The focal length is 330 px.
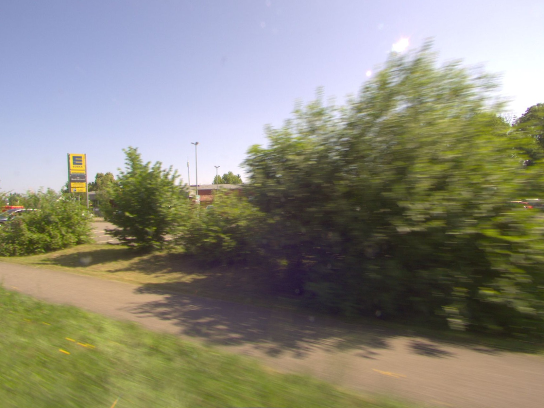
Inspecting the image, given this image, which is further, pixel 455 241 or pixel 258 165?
pixel 258 165

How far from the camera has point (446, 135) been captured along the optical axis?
4.88 meters

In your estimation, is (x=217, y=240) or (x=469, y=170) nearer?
(x=469, y=170)

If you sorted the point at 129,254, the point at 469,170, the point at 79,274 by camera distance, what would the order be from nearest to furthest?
the point at 469,170, the point at 79,274, the point at 129,254

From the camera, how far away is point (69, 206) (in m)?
14.3

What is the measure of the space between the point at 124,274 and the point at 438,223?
25.8 feet

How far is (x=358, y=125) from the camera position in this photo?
596 centimetres

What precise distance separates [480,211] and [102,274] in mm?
8482

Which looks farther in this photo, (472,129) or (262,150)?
(262,150)

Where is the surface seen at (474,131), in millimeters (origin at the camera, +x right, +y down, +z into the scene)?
(3704, -1274, 6358)

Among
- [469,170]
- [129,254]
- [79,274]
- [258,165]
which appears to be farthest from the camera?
[129,254]

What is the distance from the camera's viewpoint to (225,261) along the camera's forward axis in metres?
9.17

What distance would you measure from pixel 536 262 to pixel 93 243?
15.2 metres

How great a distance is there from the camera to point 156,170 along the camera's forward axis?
41.4 feet

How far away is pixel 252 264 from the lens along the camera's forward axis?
884 centimetres

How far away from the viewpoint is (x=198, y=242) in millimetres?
9856

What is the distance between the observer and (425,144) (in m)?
4.44

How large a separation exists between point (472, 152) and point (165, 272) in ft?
24.6

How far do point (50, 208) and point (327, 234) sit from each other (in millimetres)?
13362

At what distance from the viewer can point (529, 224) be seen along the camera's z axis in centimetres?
443

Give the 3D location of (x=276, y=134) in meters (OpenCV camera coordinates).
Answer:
(0.10, -1.51, 7.62)

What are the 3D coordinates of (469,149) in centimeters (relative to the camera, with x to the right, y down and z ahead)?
(302, -80, 534)

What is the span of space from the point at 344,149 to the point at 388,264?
81.8 inches
